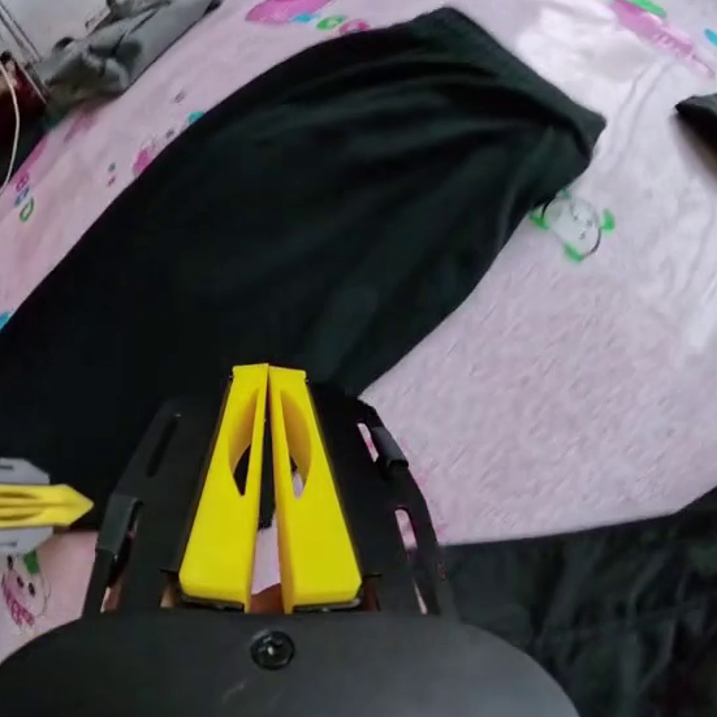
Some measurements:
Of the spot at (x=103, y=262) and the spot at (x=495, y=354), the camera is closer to the spot at (x=495, y=354).
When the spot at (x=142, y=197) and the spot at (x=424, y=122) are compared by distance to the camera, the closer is the spot at (x=424, y=122).
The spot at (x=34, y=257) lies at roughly 15.8 inches from the camera.
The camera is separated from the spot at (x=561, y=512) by 8.8 inches.
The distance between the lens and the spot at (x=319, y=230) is 11.1 inches.
